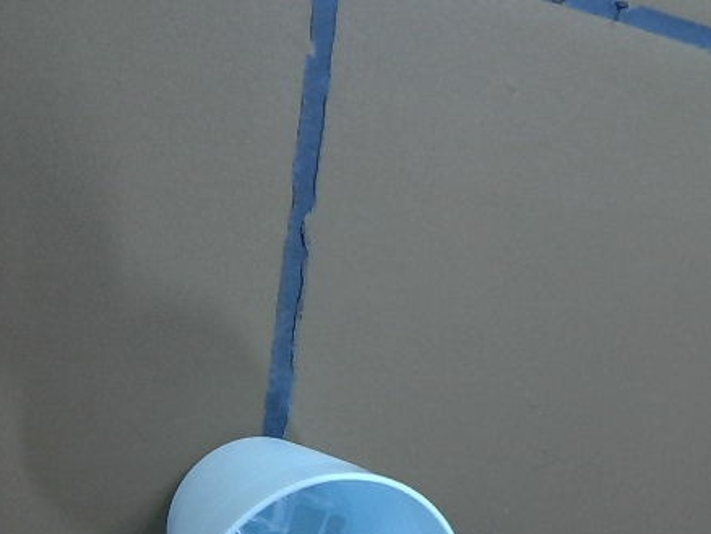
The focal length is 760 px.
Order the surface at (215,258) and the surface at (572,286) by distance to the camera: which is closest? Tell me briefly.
Going with the surface at (215,258).

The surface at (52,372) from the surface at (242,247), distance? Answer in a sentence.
My estimate is 71 millimetres.

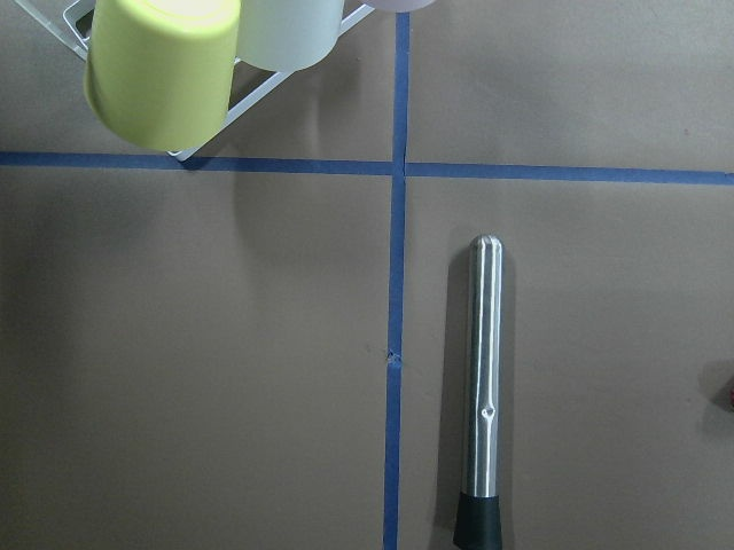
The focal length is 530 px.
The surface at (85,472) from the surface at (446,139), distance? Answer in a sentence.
My estimate is 342 millimetres.

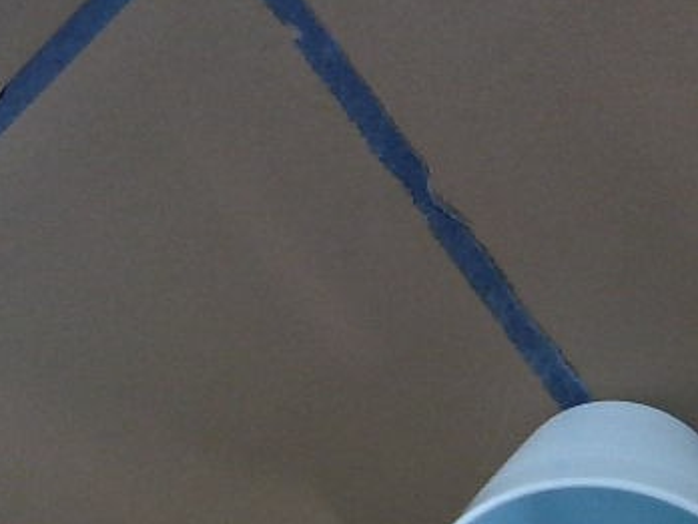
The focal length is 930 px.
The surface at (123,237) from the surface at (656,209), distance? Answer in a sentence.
My estimate is 155 millimetres.

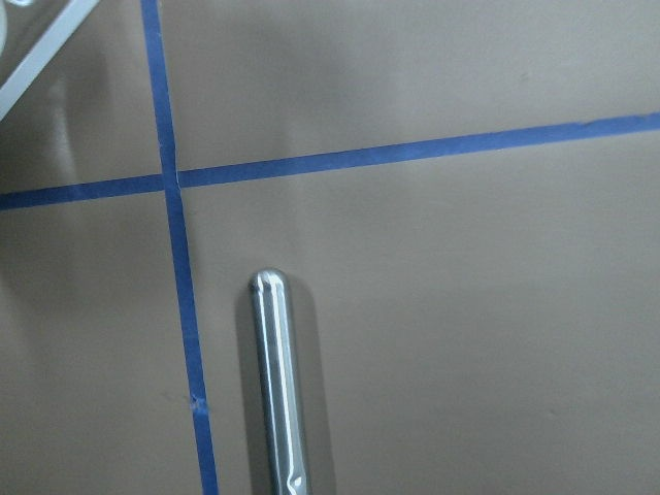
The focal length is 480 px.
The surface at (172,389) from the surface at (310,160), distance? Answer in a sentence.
My estimate is 159 millimetres.

